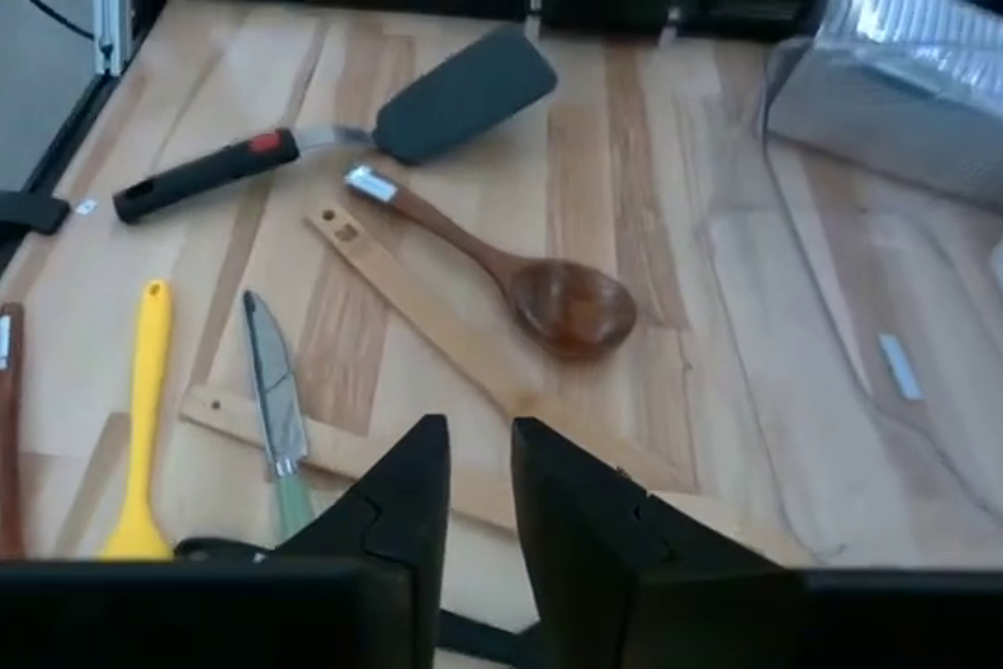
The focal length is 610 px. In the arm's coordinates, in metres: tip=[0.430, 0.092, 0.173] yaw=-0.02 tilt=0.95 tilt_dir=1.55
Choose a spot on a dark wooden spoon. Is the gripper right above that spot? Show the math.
Dark wooden spoon: pixel (545, 300)
Going straight down, the gripper lands at: (445, 615)
Offset right in the picture: about 0.055 m
Offset up in the picture: about 0.157 m
Picture right, in the arm's axes = (cos(yaw), sin(yaw)) = (cos(-0.02), sin(-0.02)) = (1.000, -0.020)
Picture up, in the arm's axes = (-sin(yaw), cos(yaw)) = (0.020, 1.000)
Move = offset right * picture right + offset up * picture up = 0.055 * (1.000, -0.020) + 0.157 * (0.020, 1.000) = (0.058, 0.156) m
Goal = tip + move = (0.430, 0.092) + (0.058, 0.156) = (0.488, 0.248) m
Distance to move = sqrt(0.058^2 + 0.156^2) = 0.166 m
Lined up (within 0.02 m)? 0.166 >= 0.02, so no
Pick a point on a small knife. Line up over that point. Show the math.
Small knife: pixel (270, 393)
Going straight down, the gripper lands at: (445, 615)
Offset right in the picture: about -0.090 m
Offset up in the picture: about 0.103 m
Picture right, in the arm's axes = (cos(yaw), sin(yaw)) = (cos(-0.02), sin(-0.02)) = (1.000, -0.020)
Picture up, in the arm's axes = (-sin(yaw), cos(yaw)) = (0.020, 1.000)
Move = offset right * picture right + offset up * picture up = -0.090 * (1.000, -0.020) + 0.103 * (0.020, 1.000) = (-0.088, 0.105) m
Goal = tip + move = (0.430, 0.092) + (-0.088, 0.105) = (0.342, 0.197) m
Distance to move = sqrt((-0.088)^2 + 0.105^2) = 0.137 m
Lined up already (within 0.02 m)? 0.137 >= 0.02, so no
